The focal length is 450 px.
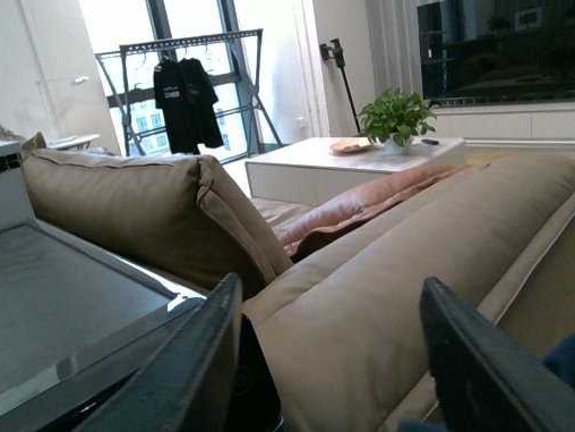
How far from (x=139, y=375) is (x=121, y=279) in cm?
38.2

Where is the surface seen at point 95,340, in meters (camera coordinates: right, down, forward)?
(-0.139, 0.090, 0.326)

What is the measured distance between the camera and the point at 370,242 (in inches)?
30.43

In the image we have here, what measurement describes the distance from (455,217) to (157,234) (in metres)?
0.493

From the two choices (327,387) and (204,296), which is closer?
(204,296)

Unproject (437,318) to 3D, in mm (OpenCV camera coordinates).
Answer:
(29, 20, 88)

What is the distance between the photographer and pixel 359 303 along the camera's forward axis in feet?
1.821

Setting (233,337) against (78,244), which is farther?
(78,244)

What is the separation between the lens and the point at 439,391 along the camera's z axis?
8.8 centimetres

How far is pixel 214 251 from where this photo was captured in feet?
2.413

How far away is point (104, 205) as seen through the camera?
2.775 feet

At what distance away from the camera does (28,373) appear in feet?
0.979

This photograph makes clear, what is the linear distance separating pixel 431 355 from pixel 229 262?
66.9 centimetres

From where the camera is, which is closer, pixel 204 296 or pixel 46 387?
pixel 46 387

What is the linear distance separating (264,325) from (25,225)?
422 millimetres

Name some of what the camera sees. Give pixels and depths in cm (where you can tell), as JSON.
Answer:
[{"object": "white coffee table", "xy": [340, 161]}, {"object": "beige sofa", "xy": [374, 270], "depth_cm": 62.2}, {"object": "TV", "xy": [521, 31]}]

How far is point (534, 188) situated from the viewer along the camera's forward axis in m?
0.888

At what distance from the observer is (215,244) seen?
73.0 cm
